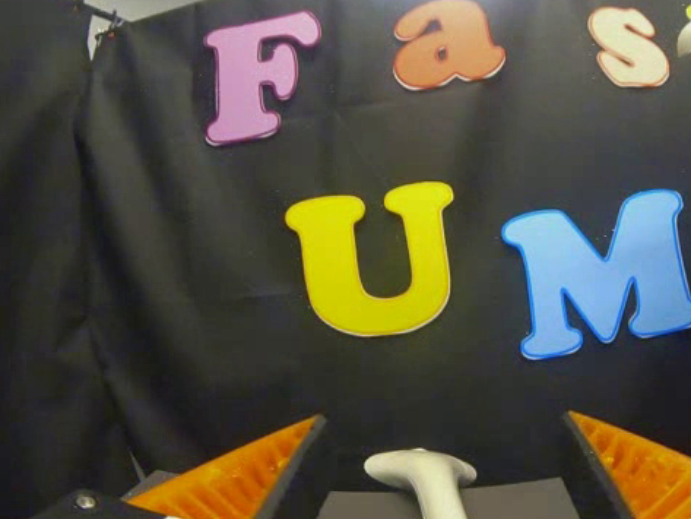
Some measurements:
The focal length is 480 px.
[INFO] the spot at pixel <512, 86> observed depth: 88.1 cm.
[INFO] the spot at pixel <412, 148> observed depth: 92.9 cm.
[INFO] the spot at pixel <104, 54> observed depth: 97.6 cm.
[INFO] the spot at pixel <354, 177> observed depth: 93.8 cm.
